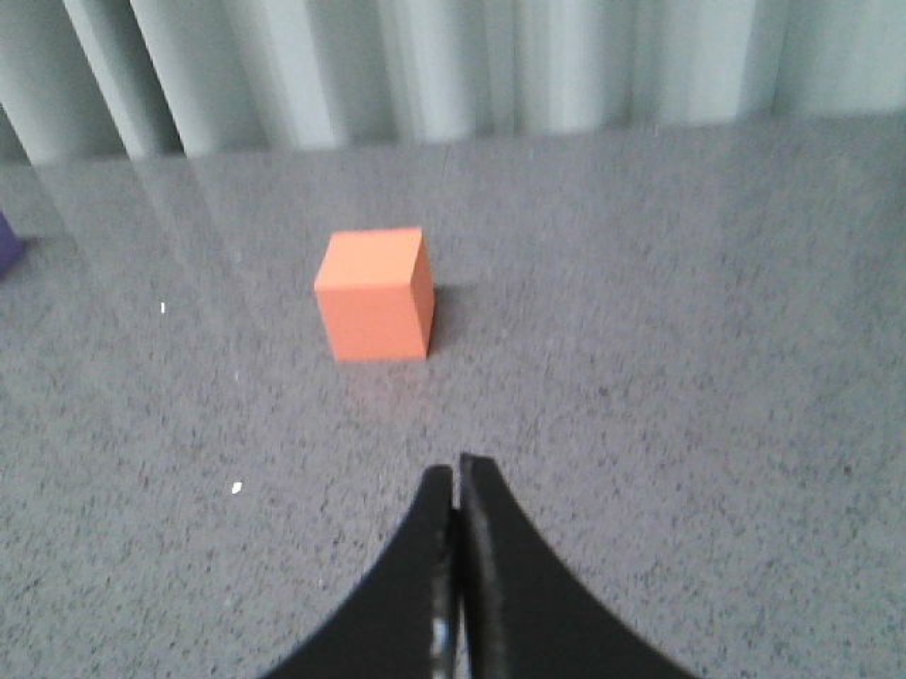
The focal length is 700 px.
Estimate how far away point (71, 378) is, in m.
0.465
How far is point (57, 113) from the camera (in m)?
0.732
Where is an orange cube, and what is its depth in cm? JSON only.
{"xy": [373, 283], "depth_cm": 41.2}
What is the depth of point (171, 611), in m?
0.329
